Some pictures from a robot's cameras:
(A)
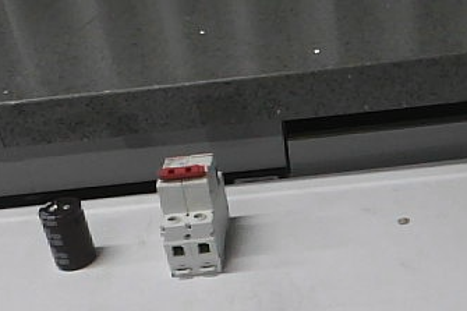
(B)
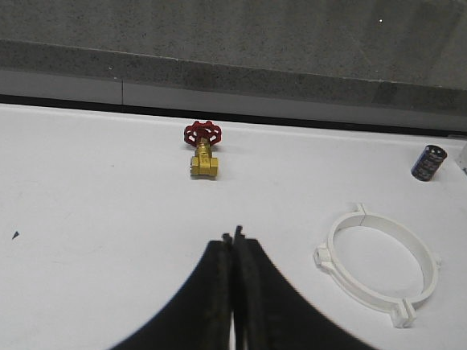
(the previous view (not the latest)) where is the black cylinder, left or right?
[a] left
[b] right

[a]

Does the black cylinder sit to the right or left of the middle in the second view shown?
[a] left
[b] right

[b]

